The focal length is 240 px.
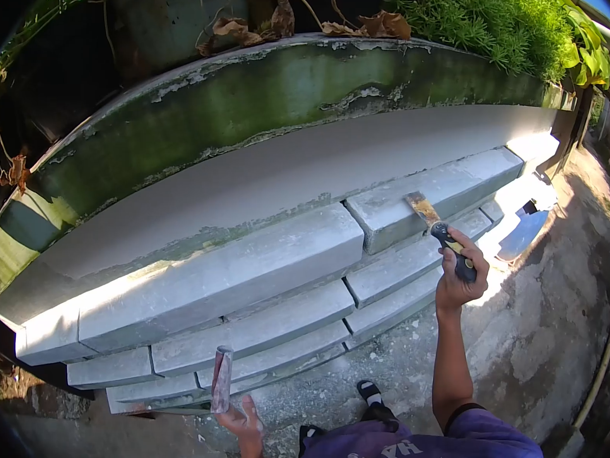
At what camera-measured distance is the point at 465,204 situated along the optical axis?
1.496 ft

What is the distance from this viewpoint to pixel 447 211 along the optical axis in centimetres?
43.7

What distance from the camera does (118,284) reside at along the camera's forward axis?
34.2cm

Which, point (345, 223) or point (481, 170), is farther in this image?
point (481, 170)

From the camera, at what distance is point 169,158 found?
0.541 ft

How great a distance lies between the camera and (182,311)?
32.4 cm

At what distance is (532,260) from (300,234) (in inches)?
103.16

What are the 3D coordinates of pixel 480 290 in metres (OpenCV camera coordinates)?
(0.232, 0.082, 0.246)

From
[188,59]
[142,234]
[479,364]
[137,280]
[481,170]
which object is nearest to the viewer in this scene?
[188,59]

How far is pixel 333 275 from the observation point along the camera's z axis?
1.965ft

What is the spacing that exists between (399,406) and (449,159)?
1.441 metres

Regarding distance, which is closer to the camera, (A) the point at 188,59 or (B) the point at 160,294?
(A) the point at 188,59

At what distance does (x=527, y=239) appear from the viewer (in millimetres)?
1259

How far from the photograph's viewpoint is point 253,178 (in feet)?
1.170

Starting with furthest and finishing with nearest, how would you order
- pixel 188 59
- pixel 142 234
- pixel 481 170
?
pixel 481 170
pixel 142 234
pixel 188 59

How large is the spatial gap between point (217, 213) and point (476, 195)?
550 mm

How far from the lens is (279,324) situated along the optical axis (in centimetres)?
55.7

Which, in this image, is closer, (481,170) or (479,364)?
(481,170)

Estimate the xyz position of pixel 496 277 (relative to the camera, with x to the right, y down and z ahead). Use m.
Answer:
(1.665, 0.426, 1.544)

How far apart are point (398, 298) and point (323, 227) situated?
2.001ft

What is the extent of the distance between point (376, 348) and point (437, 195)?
50.80 inches

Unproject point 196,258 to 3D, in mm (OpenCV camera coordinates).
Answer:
(-183, 49, 371)

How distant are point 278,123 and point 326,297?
0.489m
